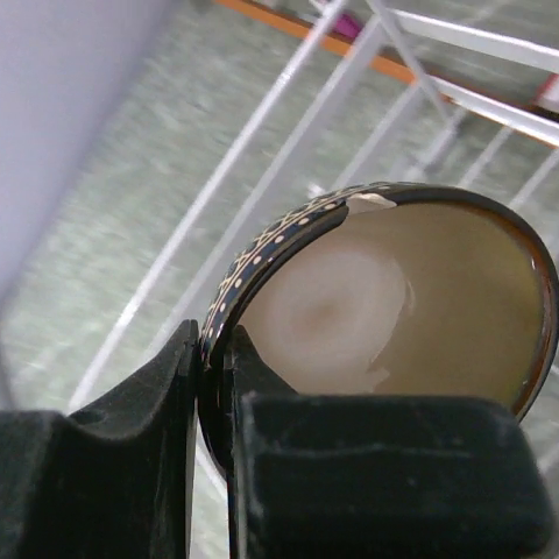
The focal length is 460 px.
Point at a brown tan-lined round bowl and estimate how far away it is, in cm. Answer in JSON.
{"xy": [386, 288], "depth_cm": 15.1}
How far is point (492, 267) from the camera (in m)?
0.140
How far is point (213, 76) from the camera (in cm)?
45.0
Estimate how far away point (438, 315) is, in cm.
15.1
